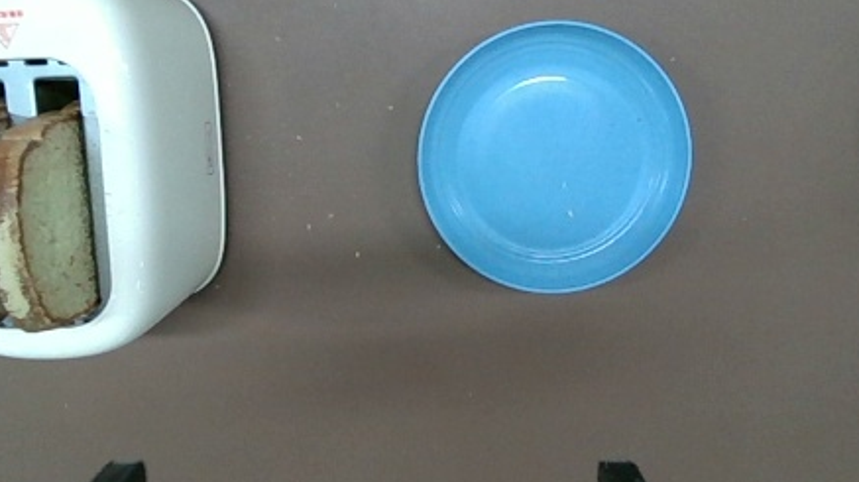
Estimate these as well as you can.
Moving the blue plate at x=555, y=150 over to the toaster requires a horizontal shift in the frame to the left.
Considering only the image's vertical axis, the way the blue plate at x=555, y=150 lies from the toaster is down.
